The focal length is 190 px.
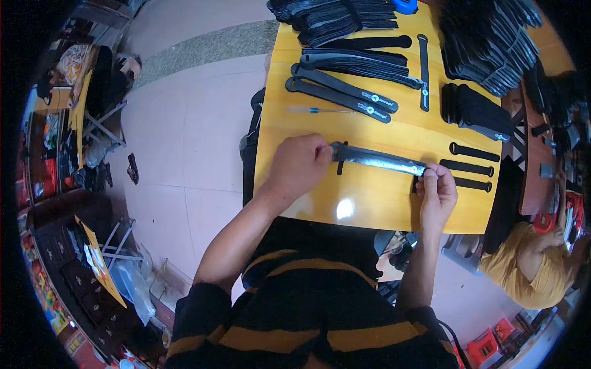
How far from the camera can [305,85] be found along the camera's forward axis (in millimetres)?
310

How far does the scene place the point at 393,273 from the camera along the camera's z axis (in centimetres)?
66.5

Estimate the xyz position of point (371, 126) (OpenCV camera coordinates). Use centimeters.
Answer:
(11.3, -10.7, 31.8)

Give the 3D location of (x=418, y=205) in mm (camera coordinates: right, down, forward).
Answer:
(217, 40, 331)

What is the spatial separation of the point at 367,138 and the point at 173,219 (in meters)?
1.166

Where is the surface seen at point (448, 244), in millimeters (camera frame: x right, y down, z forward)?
(774, 326, 808)

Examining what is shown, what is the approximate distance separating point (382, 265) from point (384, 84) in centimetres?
63.6

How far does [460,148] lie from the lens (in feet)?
1.014

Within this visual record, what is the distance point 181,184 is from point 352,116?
3.263 feet

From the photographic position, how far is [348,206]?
13.94 inches

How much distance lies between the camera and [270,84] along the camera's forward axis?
0.314 metres

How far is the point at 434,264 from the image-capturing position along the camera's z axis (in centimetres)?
28.9

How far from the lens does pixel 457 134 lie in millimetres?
302

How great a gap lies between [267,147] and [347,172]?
0.154m

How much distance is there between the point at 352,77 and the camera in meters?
0.299

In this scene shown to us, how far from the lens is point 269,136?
334 mm

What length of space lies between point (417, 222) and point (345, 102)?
27.6cm

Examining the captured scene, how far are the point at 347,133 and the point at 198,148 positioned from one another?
831 millimetres
